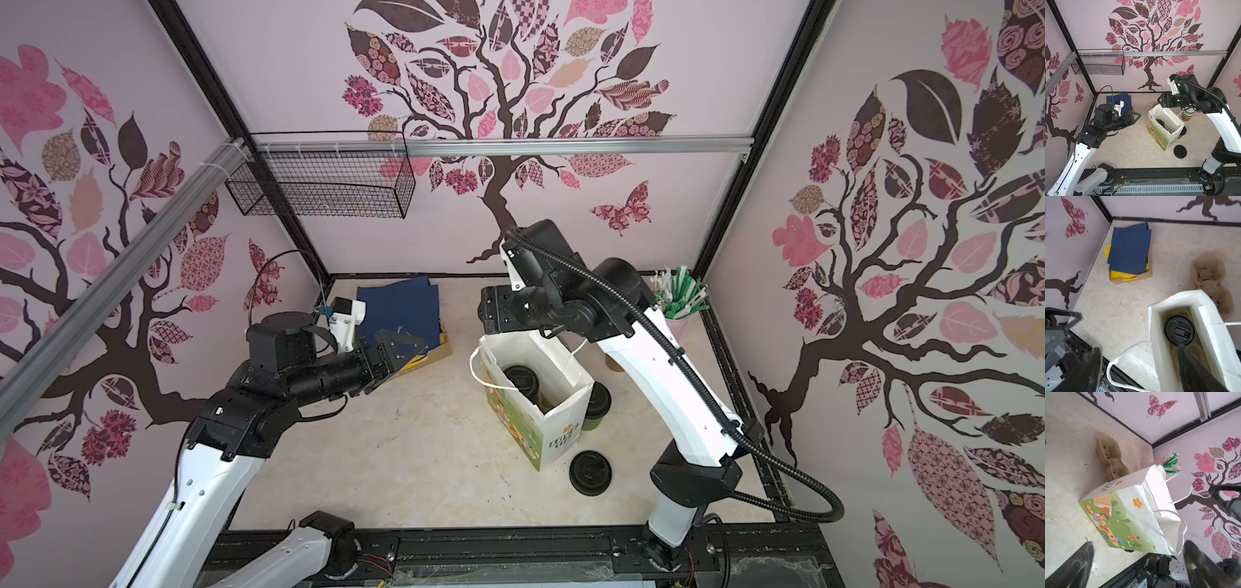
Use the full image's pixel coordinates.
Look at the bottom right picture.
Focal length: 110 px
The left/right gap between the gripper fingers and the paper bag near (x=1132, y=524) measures 1.2 cm left.
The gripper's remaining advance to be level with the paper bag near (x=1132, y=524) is 15.5 cm.
